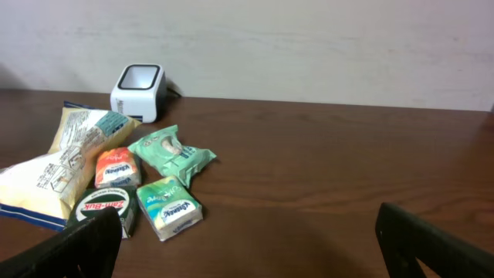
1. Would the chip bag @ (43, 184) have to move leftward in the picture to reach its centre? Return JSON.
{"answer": "no"}
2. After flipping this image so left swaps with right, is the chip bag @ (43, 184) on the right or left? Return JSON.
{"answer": "right"}
